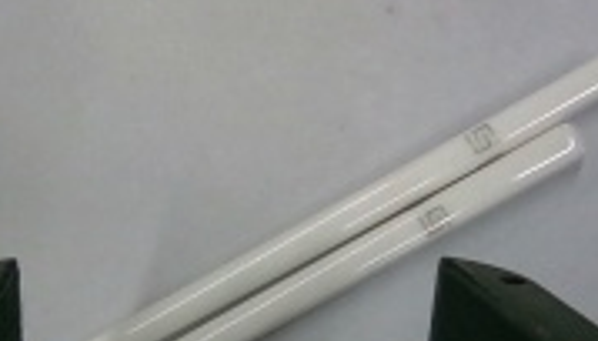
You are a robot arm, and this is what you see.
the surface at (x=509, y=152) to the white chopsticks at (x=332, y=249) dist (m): 0.039
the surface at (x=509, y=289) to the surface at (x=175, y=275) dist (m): 0.067
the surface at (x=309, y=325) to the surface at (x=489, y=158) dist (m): 0.048
